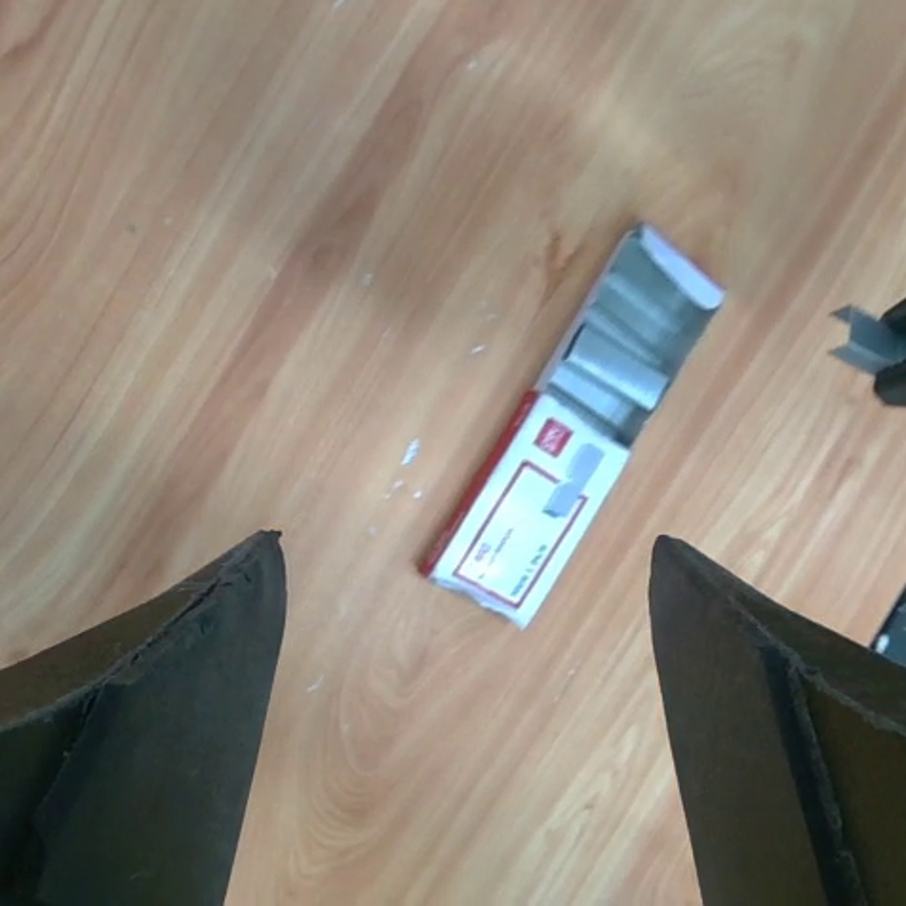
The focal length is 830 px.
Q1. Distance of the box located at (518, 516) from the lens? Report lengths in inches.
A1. 10.2 in

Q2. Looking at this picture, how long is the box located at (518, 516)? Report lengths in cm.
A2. 12.7 cm

